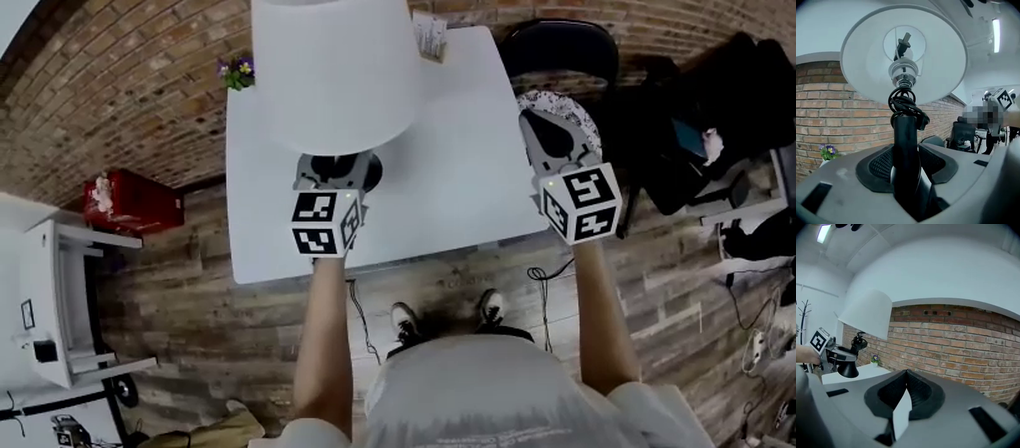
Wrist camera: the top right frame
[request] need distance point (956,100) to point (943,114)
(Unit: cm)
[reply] 97 cm
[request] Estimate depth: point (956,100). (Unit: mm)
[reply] 1600 mm
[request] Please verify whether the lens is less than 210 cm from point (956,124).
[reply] yes
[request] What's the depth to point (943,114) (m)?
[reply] 1.07 m
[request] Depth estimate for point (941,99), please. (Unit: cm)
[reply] 103 cm
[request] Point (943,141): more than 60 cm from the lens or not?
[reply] yes
